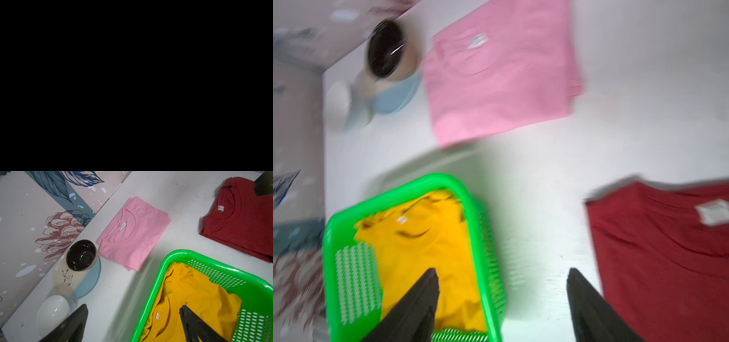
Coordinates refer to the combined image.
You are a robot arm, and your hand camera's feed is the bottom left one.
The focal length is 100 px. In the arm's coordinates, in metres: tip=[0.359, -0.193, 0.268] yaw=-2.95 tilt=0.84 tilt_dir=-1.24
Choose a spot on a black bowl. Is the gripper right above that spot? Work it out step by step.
Black bowl: at (81, 255)
Spot straight below the gripper: (147, 297)
Error right in the picture ≈ -0.250 m
Error up in the picture ≈ 0.146 m
Picture right, in the arm's axes = (cos(yaw), sin(yaw)) = (cos(-2.95), sin(-2.95)) = (-0.982, -0.190)
Picture up, in the arm's axes = (-sin(yaw), cos(yaw)) = (0.190, -0.982)
Move = error right × picture right + error up × picture up = -0.250 × (-0.982, -0.190) + 0.146 × (0.190, -0.982) = (0.273, -0.096) m
Target = tip + move = (0.359, -0.193) + (0.273, -0.096) = (0.632, -0.289) m
Distance to move = √(0.273² + (-0.096)²) = 0.289 m
Lined up (within 0.02 m)? 0.289 ≥ 0.02, so no
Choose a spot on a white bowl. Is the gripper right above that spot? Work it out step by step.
White bowl: at (53, 311)
Spot straight below the gripper: (147, 297)
Error right in the picture ≈ -0.332 m
Error up in the picture ≈ -0.042 m
Picture right, in the arm's axes = (cos(yaw), sin(yaw)) = (cos(-2.95), sin(-2.95)) = (-0.982, -0.190)
Picture up, in the arm's axes = (-sin(yaw), cos(yaw)) = (0.190, -0.982)
Move = error right × picture right + error up × picture up = -0.332 × (-0.982, -0.190) + (-0.042) × (0.190, -0.982) = (0.318, 0.104) m
Target = tip + move = (0.359, -0.193) + (0.318, 0.104) = (0.677, -0.089) m
Distance to move = √(0.318² + 0.104²) = 0.335 m
Lined up (within 0.02 m)? 0.335 ≥ 0.02, so no
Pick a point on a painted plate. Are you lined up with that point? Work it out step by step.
Painted plate: at (82, 283)
Spot straight below the gripper: (147, 297)
Error right in the picture ≈ -0.247 m
Error up in the picture ≈ 0.048 m
Picture right, in the arm's axes = (cos(yaw), sin(yaw)) = (cos(-2.95), sin(-2.95)) = (-0.982, -0.190)
Picture up, in the arm's axes = (-sin(yaw), cos(yaw)) = (0.190, -0.982)
Move = error right × picture right + error up × picture up = -0.247 × (-0.982, -0.190) + 0.048 × (0.190, -0.982) = (0.252, 0.000) m
Target = tip + move = (0.359, -0.193) + (0.252, 0.000) = (0.611, -0.193) m
Distance to move = √(0.252² + 0.000²) = 0.252 m
Lined up (within 0.02 m)? 0.252 ≥ 0.02, so no
